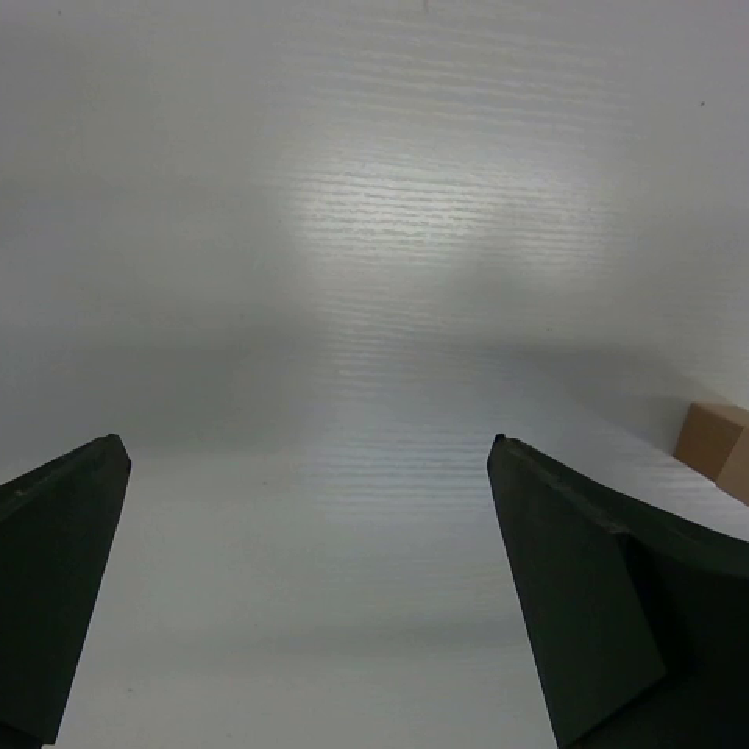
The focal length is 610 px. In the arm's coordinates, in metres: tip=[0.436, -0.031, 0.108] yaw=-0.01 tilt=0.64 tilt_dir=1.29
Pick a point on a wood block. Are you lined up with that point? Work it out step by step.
Wood block: at (712, 428)
Where the gripper would land if it went straight down: (265, 361)
Gap right in the picture ≈ 0.201 m
Gap up in the picture ≈ -0.039 m
Picture right, in the arm's axes = (cos(yaw), sin(yaw)) = (cos(-0.01), sin(-0.01)) = (1.000, -0.010)
Picture up, in the arm's axes = (-sin(yaw), cos(yaw)) = (0.010, 1.000)
Move = gap right · picture right + gap up · picture up = 0.201 · (1.000, -0.010) + (-0.039) · (0.010, 1.000) = (0.201, -0.041) m
Goal = tip + move = (0.436, -0.031) + (0.201, -0.041) = (0.637, -0.072) m
Distance to move = √(0.201² + (-0.041)²) = 0.205 m
Lined up (within 0.02 m)? 0.205 ≥ 0.02, so no
